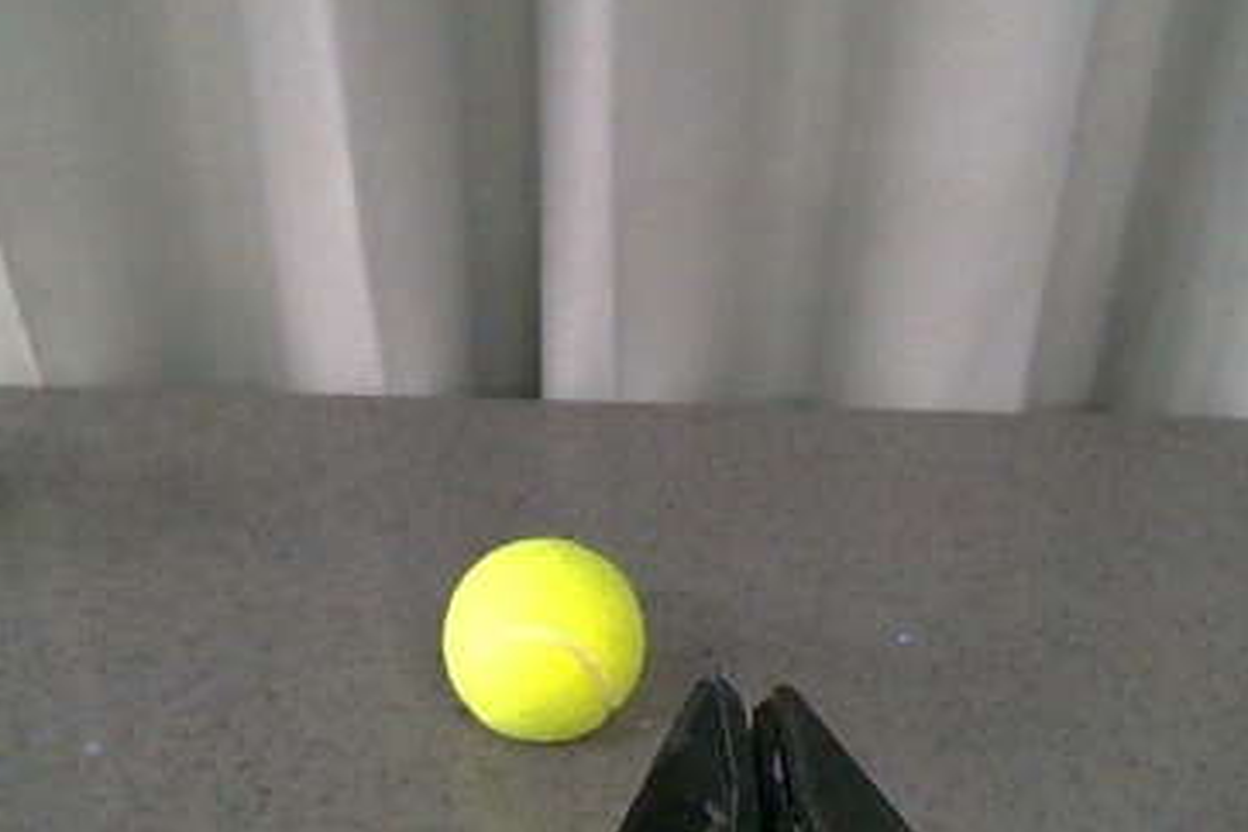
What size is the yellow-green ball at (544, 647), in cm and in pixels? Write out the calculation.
Physical span ~ 6.6 cm
Opposite edges: (544, 538), (544, 740)
Span in pixels = 740 - 538 = 202 px
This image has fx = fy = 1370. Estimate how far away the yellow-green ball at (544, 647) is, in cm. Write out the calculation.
Distance from the camera = focal length * physical span / span in pixels = 1370 * 6.6 / 202 = 44.8 cm
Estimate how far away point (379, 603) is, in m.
0.533
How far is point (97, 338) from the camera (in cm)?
67.4
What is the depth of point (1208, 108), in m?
0.617
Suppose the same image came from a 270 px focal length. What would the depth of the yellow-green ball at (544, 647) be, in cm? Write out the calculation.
Distance from the camera = focal length * physical span / span in pixels = 270 * 6.6 / 202 = 8.8 cm
